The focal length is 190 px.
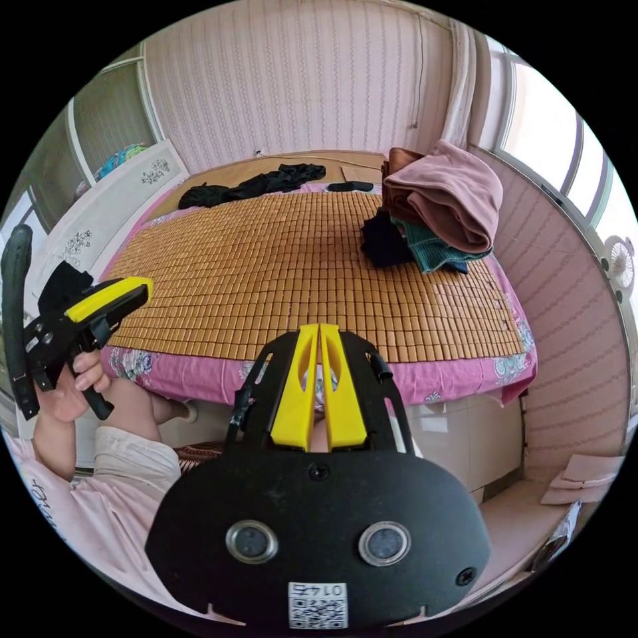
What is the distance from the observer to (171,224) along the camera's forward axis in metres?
0.842

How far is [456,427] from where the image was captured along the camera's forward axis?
764mm

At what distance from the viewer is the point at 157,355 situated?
457 mm

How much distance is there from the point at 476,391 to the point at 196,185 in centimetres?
224.1

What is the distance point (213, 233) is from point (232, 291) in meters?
0.421

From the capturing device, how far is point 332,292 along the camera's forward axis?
1.731ft

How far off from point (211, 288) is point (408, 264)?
66.9cm

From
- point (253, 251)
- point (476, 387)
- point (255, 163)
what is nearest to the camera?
point (476, 387)

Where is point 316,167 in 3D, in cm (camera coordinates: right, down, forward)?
(-2.5, -101.8, 94.5)

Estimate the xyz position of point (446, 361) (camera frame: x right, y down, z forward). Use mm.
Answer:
(332, 94, 422)

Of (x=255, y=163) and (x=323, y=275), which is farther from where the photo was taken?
(x=255, y=163)

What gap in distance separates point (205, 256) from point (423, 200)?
76.9cm

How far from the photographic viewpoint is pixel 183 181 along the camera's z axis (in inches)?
50.79

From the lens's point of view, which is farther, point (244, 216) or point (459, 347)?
point (244, 216)

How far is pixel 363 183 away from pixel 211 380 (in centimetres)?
116.6

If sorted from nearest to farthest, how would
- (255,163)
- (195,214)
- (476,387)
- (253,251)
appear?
(476,387)
(253,251)
(195,214)
(255,163)

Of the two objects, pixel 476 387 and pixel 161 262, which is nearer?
pixel 476 387

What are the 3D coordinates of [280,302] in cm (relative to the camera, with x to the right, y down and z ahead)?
(-11.5, -6.8, 51.8)

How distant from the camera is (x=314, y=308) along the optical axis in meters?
0.505

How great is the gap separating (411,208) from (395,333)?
1.022ft

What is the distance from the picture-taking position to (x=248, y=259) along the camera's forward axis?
0.615 m

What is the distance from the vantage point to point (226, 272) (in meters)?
0.591

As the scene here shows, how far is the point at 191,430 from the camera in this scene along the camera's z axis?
0.818 m
